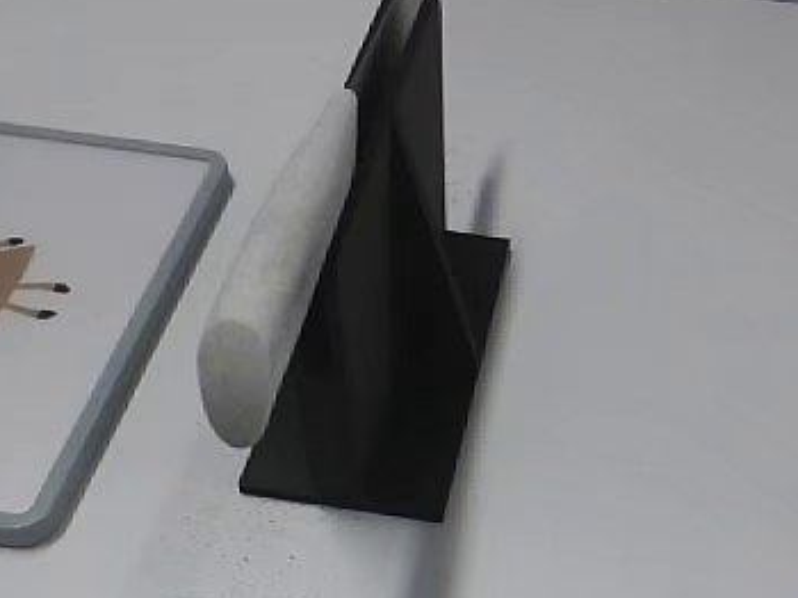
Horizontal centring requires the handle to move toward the right.
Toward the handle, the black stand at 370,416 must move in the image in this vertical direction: up.
